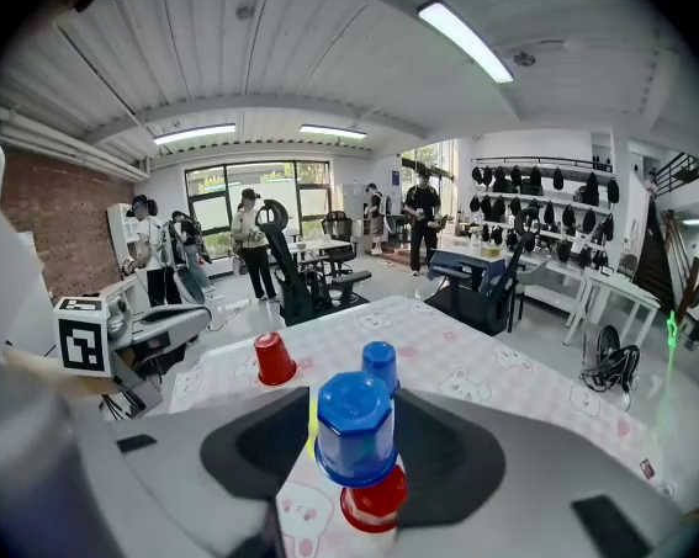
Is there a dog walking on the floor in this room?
No, there isn't.
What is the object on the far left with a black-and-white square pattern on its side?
A cube with a printed marker
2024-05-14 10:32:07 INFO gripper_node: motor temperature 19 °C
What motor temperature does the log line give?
The log line gives a motor temperature of 19 °C.
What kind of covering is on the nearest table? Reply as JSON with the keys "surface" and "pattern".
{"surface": "tablecloth", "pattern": "cartoon animals on a pale checked background"}
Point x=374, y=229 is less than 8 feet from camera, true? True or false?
False
